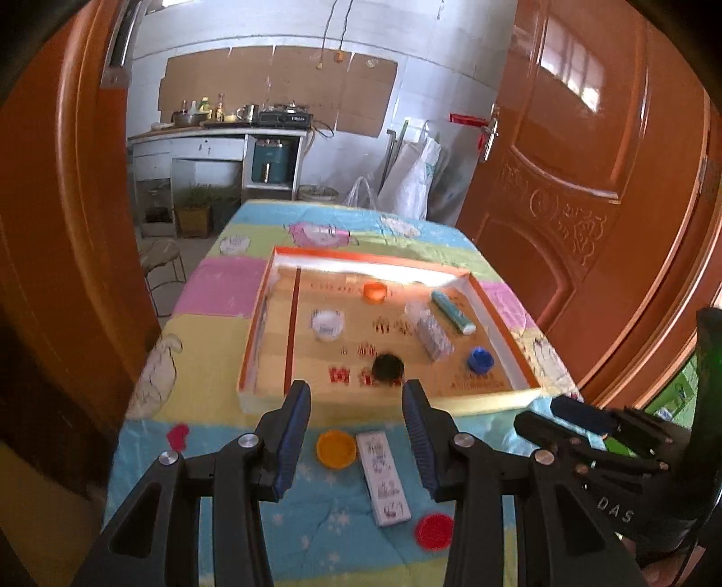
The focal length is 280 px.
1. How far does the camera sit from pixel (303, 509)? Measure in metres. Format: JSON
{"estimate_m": 0.16}
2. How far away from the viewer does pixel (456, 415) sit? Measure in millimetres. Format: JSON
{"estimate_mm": 242}
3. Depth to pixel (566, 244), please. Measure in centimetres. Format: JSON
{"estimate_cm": 56}
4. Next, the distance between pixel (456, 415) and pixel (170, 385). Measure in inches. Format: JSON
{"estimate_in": 10}
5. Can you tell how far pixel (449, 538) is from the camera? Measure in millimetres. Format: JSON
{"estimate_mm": 147}
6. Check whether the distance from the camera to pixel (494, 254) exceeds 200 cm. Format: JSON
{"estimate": false}
